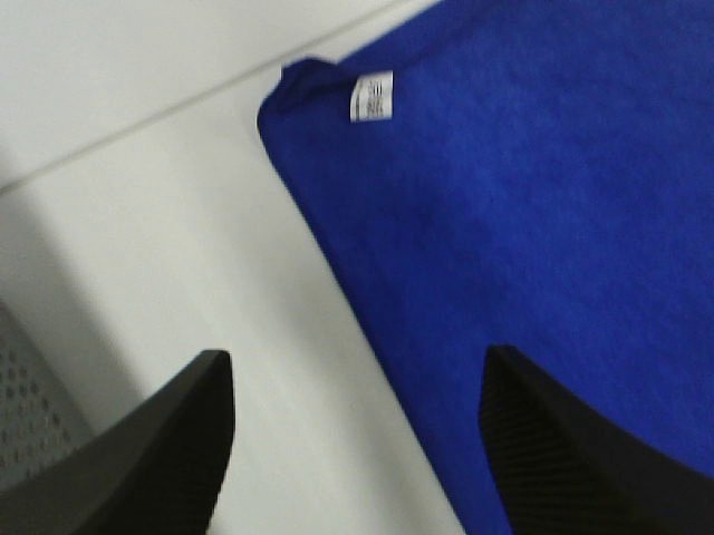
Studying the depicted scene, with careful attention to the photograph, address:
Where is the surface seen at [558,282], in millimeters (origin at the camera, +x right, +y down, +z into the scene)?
(119, 23, 324)

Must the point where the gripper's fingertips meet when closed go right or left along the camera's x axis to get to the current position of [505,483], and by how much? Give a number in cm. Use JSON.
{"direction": "right", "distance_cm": 2.9}

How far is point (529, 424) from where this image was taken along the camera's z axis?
0.094 metres

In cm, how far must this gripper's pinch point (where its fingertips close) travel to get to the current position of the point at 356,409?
20.6

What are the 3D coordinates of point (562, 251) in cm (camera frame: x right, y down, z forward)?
(12.3, 0.5, 32.6)

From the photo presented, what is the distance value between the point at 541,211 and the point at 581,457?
0.270 meters

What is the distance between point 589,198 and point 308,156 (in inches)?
6.70

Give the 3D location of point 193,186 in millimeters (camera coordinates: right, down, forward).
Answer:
(-98, -34, 334)

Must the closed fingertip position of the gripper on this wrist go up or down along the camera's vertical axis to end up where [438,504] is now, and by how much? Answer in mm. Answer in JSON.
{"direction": "down", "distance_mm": 115}

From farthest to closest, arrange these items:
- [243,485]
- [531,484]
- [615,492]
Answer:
[243,485], [531,484], [615,492]

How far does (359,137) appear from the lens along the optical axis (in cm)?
33.7

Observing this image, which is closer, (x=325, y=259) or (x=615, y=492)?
(x=615, y=492)

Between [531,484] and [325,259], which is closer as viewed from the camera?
[531,484]

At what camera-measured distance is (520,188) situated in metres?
0.332

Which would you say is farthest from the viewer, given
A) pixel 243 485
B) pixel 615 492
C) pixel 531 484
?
pixel 243 485

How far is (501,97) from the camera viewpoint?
34.0 cm

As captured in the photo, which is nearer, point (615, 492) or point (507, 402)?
point (615, 492)

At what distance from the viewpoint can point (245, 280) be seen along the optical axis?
1.070 ft

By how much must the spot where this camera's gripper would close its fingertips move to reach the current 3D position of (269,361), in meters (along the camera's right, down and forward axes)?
(-0.049, 0.037, 0.199)

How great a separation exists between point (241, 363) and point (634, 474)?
27.1 centimetres

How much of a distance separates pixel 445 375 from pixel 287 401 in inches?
3.64

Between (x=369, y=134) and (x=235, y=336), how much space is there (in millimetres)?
145

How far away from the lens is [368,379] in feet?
1.045

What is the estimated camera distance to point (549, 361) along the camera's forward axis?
318 mm

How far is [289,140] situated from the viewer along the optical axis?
336 millimetres

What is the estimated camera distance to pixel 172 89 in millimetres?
342

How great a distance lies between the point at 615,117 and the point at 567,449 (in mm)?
306
